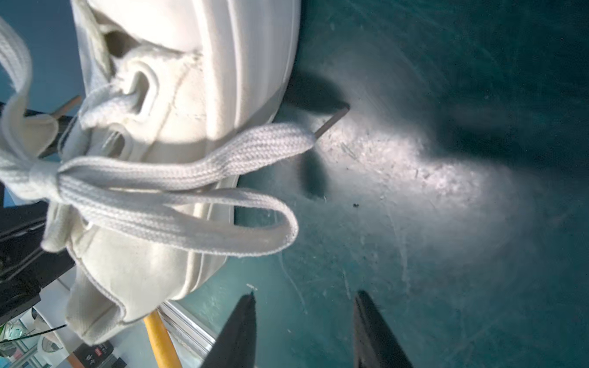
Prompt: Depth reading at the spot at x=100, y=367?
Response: 0.779 m

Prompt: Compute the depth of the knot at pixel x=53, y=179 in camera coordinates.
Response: 0.109 m

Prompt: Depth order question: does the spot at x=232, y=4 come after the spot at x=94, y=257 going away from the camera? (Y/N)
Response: N

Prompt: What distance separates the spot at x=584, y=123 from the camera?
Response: 0.083 m

